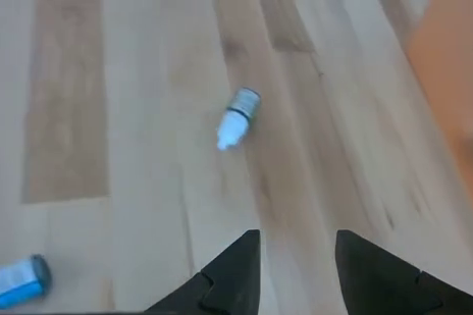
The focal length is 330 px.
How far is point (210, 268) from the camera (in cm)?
7.7
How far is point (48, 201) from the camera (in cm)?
18.8
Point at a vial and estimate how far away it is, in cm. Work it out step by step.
Pixel: (244, 105)
Opposite edges: (223, 149), (250, 90)
Span in pixels = √((250 − 223)² + (149 − 90)²) = 65 px
Real span ≈ 4.6 cm
Depth = focal length × real span ÷ span in pixels = 330 × 4.6 ÷ 65 = 23.4 cm
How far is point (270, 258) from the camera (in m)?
0.204
